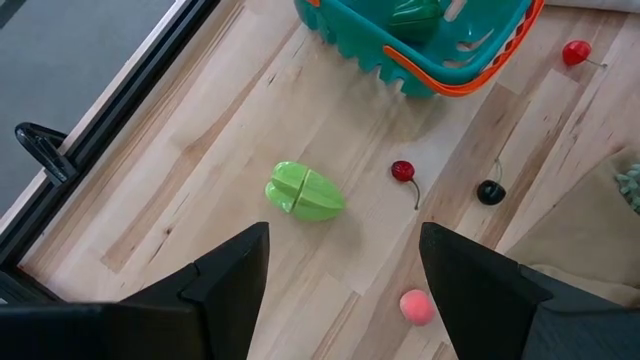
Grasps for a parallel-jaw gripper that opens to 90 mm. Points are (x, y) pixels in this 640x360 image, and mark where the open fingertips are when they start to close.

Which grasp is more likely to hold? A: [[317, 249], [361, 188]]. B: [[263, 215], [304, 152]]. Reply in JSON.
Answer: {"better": "B", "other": "slips"}

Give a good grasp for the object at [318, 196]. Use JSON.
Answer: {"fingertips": [[289, 225], [323, 168]]}

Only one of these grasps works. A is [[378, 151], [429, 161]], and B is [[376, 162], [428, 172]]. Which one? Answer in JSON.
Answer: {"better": "B", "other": "slips"}

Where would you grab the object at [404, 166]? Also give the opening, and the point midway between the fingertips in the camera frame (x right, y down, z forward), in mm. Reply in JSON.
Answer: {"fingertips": [[400, 192], [404, 152]], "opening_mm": 44, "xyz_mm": [86, -11, 345]}

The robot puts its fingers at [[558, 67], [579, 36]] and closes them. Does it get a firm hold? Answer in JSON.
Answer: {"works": true}

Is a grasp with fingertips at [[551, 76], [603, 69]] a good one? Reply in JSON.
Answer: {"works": false, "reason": "misses"}

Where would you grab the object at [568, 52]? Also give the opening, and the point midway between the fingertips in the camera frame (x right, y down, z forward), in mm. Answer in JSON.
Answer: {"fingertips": [[558, 39], [586, 70]], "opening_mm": 46, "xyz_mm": [283, -145, 362]}

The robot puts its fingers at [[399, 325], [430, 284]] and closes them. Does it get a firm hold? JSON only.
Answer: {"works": true}

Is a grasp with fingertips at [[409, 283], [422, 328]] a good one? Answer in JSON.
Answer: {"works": true}

